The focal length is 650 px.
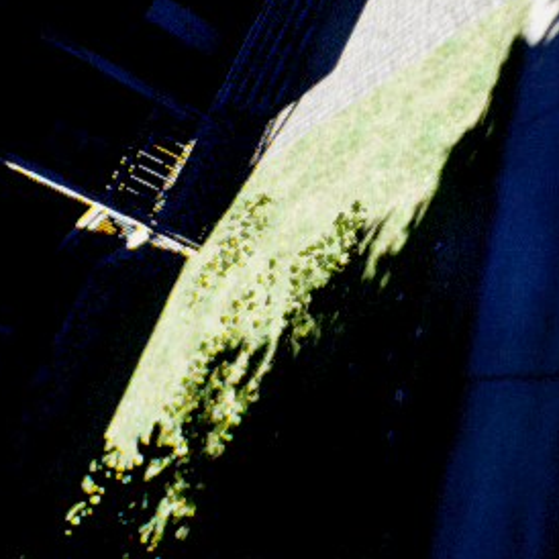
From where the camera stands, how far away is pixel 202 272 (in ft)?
42.1

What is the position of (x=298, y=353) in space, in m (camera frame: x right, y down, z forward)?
(0.28, 0.76, 7.62)

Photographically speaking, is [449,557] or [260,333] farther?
[260,333]

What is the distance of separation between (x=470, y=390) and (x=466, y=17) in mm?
4933

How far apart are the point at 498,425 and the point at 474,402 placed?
1.01 feet

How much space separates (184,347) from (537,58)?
783 cm

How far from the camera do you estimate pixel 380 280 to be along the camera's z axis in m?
6.63

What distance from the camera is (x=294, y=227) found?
954 cm

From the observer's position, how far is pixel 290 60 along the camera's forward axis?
13.9m

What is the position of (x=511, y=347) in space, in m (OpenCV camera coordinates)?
(1.57, 0.46, 4.37)

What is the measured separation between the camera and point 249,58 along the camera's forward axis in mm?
14772

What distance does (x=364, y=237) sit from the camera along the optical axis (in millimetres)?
7381

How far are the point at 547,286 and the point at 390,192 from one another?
3.22 m

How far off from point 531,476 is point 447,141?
3.70 metres

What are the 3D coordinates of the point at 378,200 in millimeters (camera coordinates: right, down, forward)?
(1153, -902, 7448)

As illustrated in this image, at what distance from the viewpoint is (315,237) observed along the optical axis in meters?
8.68

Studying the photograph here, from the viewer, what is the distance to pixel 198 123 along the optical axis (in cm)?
1413

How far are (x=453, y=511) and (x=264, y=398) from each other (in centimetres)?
368

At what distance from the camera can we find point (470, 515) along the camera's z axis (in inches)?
165
